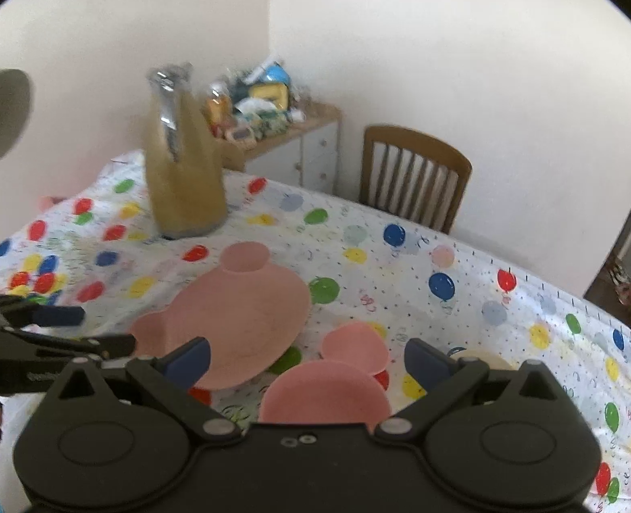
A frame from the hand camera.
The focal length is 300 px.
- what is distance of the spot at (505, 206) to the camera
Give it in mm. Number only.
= 998
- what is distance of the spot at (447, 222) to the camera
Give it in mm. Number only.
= 1017
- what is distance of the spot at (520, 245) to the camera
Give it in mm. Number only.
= 1032
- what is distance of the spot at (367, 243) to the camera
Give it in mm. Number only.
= 494
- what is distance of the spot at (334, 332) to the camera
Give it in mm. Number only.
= 336
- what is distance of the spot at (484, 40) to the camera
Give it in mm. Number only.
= 701
